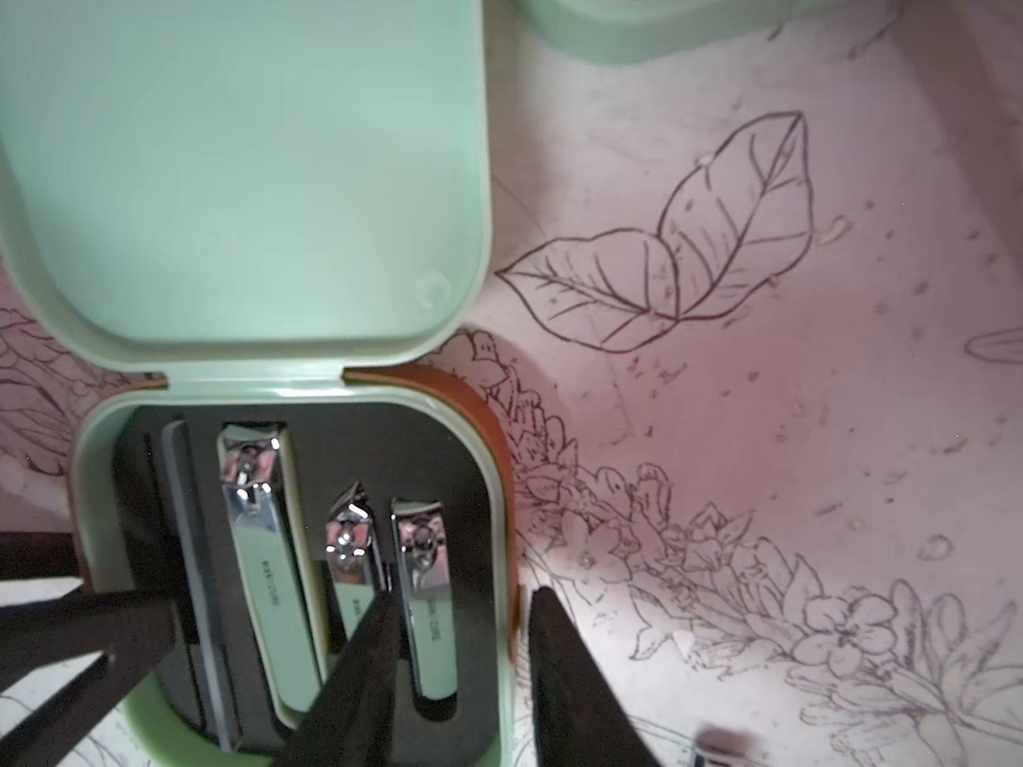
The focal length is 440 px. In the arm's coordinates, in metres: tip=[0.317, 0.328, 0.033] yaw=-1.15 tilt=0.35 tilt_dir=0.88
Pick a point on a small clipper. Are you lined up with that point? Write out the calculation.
Small clipper: pixel (424, 592)
Where the gripper would land: (472, 588)
Gap right in the picture ≈ -0.012 m
Gap up in the picture ≈ -0.002 m
Picture right, in the arm's axes = (cos(yaw), sin(yaw)) = (cos(-1.15), sin(-1.15)) = (0.408, -0.913)
Picture up, in the arm's axes = (-sin(yaw), cos(yaw)) = (0.913, 0.408)
Move = gap right · picture right + gap up · picture up = -0.012 · (0.408, -0.913) + (-0.002) · (0.913, 0.408) = (-0.007, 0.010) m
New position = tip + move = (0.317, 0.328) + (-0.007, 0.010) = (0.310, 0.338) m
Length of the move = √((-0.007)² + 0.010²) = 0.012 m
Lined up (within 0.02 m)? 0.012 < 0.02, so yes
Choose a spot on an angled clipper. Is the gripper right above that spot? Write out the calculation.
Angled clipper: pixel (352, 547)
Where the gripper would land: (472, 588)
Gap right in the picture ≈ -0.029 m
Gap up in the picture ≈ 0.009 m
Picture right, in the arm's axes = (cos(yaw), sin(yaw)) = (cos(-1.15), sin(-1.15)) = (0.408, -0.913)
Picture up, in the arm's axes = (-sin(yaw), cos(yaw)) = (0.913, 0.408)
Move = gap right · picture right + gap up · picture up = -0.029 · (0.408, -0.913) + 0.009 · (0.913, 0.408) = (-0.004, 0.030) m
New position = tip + move = (0.317, 0.328) + (-0.004, 0.030) = (0.313, 0.358) m
Length of the move = √((-0.004)² + 0.030²) = 0.030 m
Lined up (within 0.02 m)? 0.030 ≥ 0.02, so no
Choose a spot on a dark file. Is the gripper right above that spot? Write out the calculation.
Dark file: pixel (199, 579)
Where the gripper would land: (472, 588)
Gap right in the picture ≈ -0.071 m
Gap up in the picture ≈ -0.005 m (measured parallel to the ground, though from here the point appears above the landing spot)
Picture right, in the arm's axes = (cos(yaw), sin(yaw)) = (cos(-1.15), sin(-1.15)) = (0.408, -0.913)
Picture up, in the arm's axes = (-sin(yaw), cos(yaw)) = (0.913, 0.408)
Move = gap right · picture right + gap up · picture up = -0.071 · (0.408, -0.913) + (-0.005) · (0.913, 0.408) = (-0.034, 0.063) m
New position = tip + move = (0.317, 0.328) + (-0.034, 0.063) = (0.283, 0.391) m
Length of the move = √((-0.034)² + 0.063²) = 0.072 m
Lined up (within 0.02 m)? 0.072 ≥ 0.02, so no
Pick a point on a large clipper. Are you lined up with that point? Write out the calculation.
Large clipper: pixel (264, 560)
Where the gripper would land: (472, 588)
Gap right in the picture ≈ -0.051 m
Gap up in the picture ≈ 0.003 m
Picture right, in the arm's axes = (cos(yaw), sin(yaw)) = (cos(-1.15), sin(-1.15)) = (0.408, -0.913)
Picture up, in the arm's axes = (-sin(yaw), cos(yaw)) = (0.913, 0.408)
Move = gap right · picture right + gap up · picture up = -0.051 · (0.408, -0.913) + 0.003 · (0.913, 0.408) = (-0.018, 0.048) m
New position = tip + move = (0.317, 0.328) + (-0.018, 0.048) = (0.299, 0.376) m
Length of the move = √((-0.018)² + 0.048²) = 0.051 m
Lined up (within 0.02 m)? 0.051 ≥ 0.02, so no
